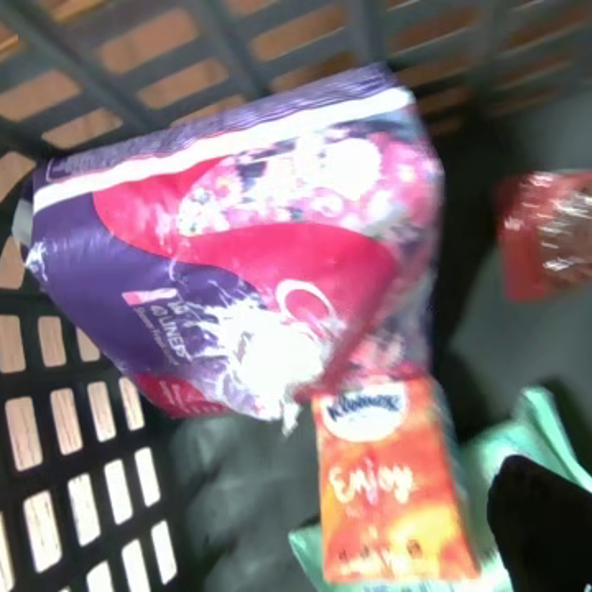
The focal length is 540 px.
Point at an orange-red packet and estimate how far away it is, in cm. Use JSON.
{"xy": [390, 517], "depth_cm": 19.1}
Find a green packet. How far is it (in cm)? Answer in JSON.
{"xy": [530, 436], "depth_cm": 21.1}
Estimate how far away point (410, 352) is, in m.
0.198
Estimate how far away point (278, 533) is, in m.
0.256
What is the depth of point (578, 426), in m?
0.218
